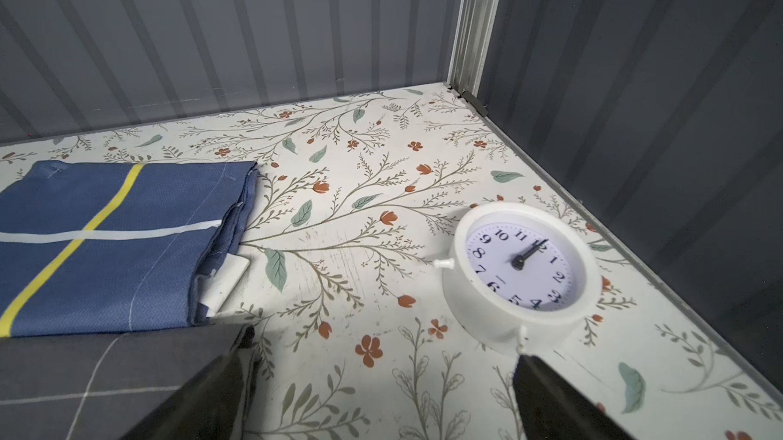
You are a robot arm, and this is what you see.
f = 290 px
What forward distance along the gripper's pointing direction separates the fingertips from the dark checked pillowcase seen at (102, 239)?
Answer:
11.1 centimetres
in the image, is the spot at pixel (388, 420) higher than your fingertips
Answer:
no
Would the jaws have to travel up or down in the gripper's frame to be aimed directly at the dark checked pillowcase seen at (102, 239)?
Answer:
down
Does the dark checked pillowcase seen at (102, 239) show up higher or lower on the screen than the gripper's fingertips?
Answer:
higher
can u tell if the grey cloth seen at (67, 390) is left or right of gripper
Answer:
left
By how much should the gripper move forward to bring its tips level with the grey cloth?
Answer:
2.4 centimetres
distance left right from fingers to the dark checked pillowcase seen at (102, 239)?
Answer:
left 20.2 centimetres
